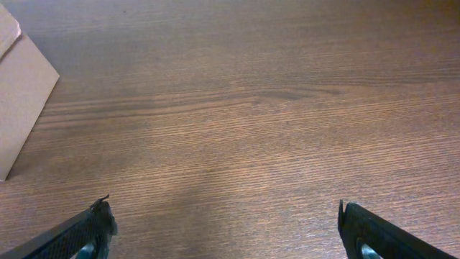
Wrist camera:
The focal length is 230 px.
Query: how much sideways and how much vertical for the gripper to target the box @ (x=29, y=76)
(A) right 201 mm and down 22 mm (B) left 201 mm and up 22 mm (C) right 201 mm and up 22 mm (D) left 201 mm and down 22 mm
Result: B
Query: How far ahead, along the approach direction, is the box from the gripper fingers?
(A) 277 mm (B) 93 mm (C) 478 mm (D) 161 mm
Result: D
